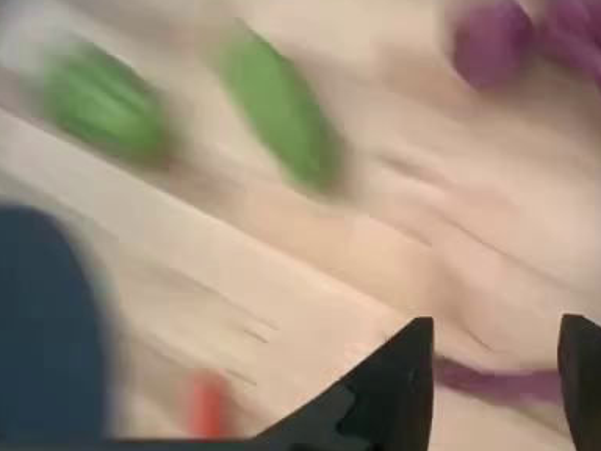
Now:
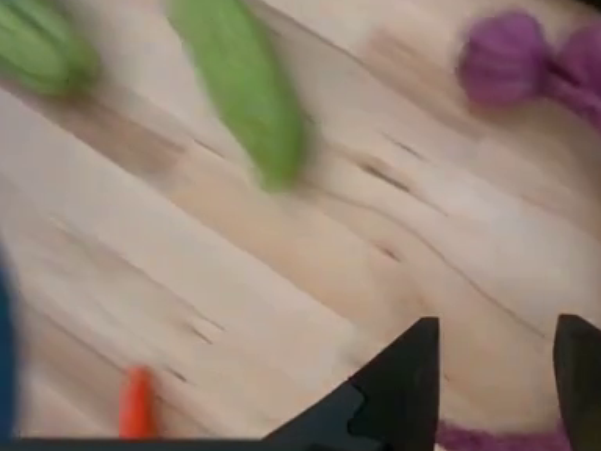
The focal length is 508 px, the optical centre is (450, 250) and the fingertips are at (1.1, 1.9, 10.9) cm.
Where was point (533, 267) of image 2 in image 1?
[551, 225]
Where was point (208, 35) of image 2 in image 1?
[249, 82]
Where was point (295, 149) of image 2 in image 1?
[323, 158]
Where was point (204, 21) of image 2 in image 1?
[245, 71]
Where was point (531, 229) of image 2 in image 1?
[545, 190]
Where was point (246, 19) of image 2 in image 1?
[277, 63]
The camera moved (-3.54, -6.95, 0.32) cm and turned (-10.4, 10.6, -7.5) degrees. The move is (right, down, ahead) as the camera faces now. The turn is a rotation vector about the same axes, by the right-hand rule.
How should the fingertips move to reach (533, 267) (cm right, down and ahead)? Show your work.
Match in image 1: (551, 225)
Lens distortion: small
With the camera's turn undone = (551, 225) rotated by (10.4, -10.6, 7.5) degrees = (465, 140)
Parallax in y = 140 − 267 = -127 px
Pixels from centre = 140 − 250 = -110 px
Depth = (focal length × move down − pixels from centre × move ahead) / parallax = (508 × (-6.95) − (-110) × 0.32) / (-127) = (-3530.6 − (-35.2)) / (-127) = -3495.4 / (-127) = 27.5 cm
Right of the camera = (x − centre x) × depth / focal length = (533 − 450) × 27.5 / 508 = 4.5 cm
Down from the camera = (y − centre y) × depth / focal length = (267 − 250) × 27.5 / 508 = 0.9 cm
From the fingertips = (right, down, depth) − fingertips = (4.5, 0.9, 27.5) − (1.1, 1.9, 10.9) = (3.4, -1.0, 16.6) cm
Between the fingers? no
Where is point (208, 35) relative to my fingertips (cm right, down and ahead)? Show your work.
Match in image 1: (249, 82)
Lens distortion: small
With the camera's turn undone = (249, 82) rotated by (10.4, -10.6, 7.5) degrees = (141, -90)
Parallax in y = -90 − 35 = -125 px
Pixels from centre = -90 − 250 = -340 px
Depth = (focal length × move down − pixels from centre × move ahead) / parallax = (508 × (-6.95) − (-340) × 0.32) / (-125) = (-3530.6 − (-108.8)) / (-125) = -3421.8 / (-125) = 27.4 cm
Right of the camera ≈ -13.2 cm
Down from the camera ≈ -11.8 cm
From the fingertips = (right, down, depth) − fingertips = (-13.2, -11.8, 27.4) − (1.1, 1.9, 10.9) = (-14.3, -13.7, 16.5) cm
Between the fingers? no
